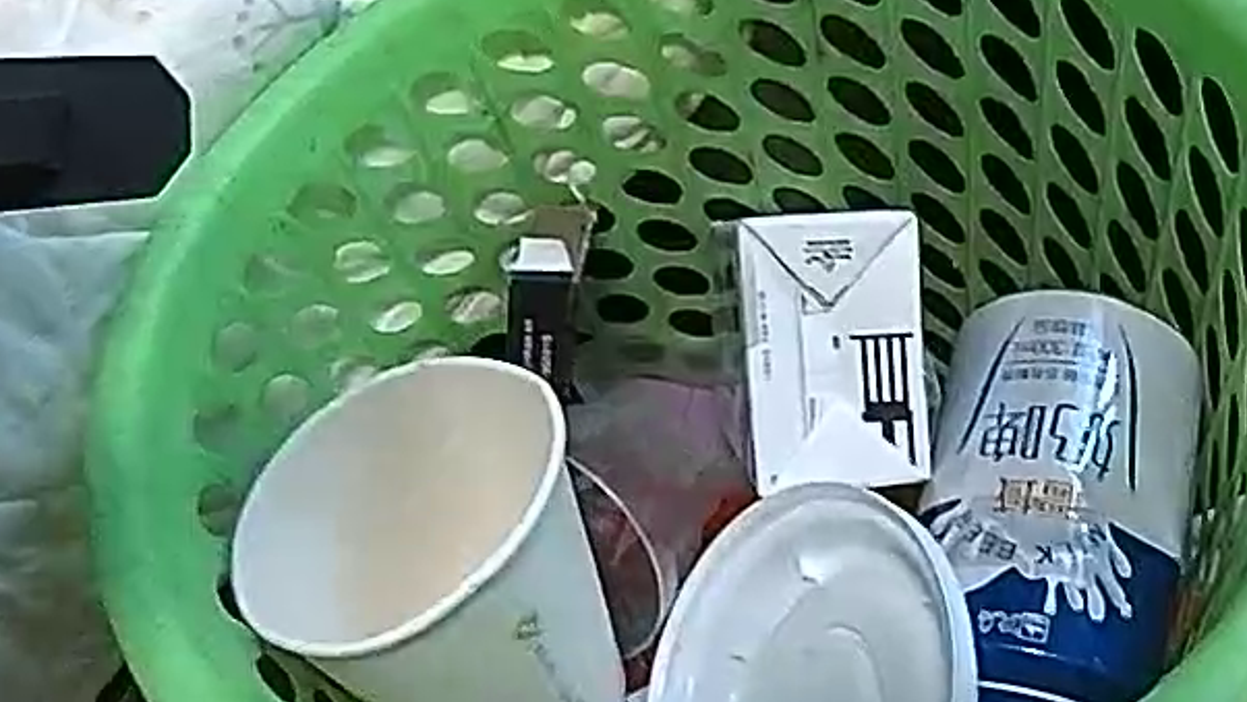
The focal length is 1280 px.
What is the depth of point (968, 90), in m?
0.34
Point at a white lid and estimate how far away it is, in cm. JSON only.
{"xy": [813, 674], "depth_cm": 28.4}
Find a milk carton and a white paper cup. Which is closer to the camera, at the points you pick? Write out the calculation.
Milk carton: at (833, 353), depth: about 29.2 cm
White paper cup: at (429, 570), depth: about 25.1 cm
Compare the depths: 25.1 < 29.2
Answer: white paper cup
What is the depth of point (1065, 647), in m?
0.26
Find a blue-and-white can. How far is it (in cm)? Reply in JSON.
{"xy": [1061, 477], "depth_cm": 27.4}
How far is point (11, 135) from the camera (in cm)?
12.9
